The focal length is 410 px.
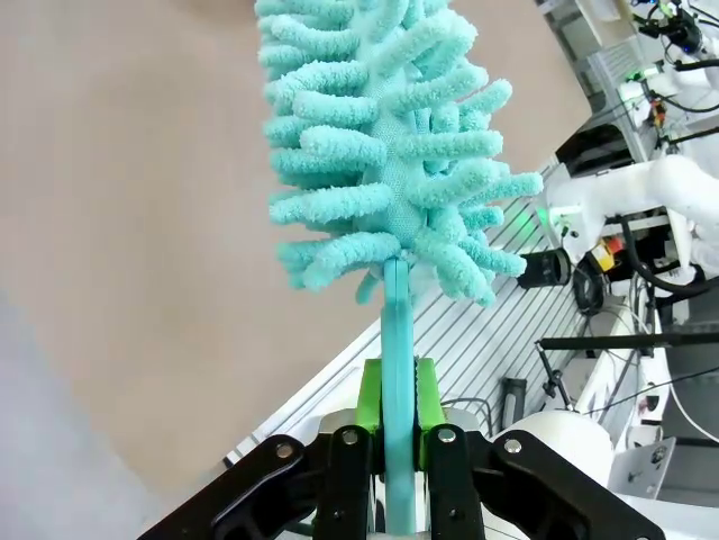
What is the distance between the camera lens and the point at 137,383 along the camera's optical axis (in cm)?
32.8

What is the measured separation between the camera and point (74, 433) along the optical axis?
28.7 cm

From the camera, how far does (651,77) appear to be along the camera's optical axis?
146.5 centimetres

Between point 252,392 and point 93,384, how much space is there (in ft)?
0.522

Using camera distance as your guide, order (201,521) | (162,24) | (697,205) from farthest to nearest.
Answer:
(697,205), (162,24), (201,521)

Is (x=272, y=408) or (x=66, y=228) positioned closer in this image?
(x=66, y=228)

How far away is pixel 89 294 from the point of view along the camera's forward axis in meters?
0.311

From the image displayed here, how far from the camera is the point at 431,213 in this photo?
0.119m

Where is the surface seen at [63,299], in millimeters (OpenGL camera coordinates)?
(-268, -22, -297)

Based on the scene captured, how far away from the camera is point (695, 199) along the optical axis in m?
0.608

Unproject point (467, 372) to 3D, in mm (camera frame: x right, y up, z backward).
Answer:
(207, -186, -742)

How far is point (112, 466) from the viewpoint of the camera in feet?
0.992

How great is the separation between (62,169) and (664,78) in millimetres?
2253

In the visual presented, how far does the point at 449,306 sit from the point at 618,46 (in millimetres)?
2021

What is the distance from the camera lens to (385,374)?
0.384 feet

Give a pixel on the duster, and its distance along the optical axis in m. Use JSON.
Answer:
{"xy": [382, 147], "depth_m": 0.114}

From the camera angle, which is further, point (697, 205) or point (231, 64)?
point (697, 205)

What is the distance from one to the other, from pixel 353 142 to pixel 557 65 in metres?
1.006
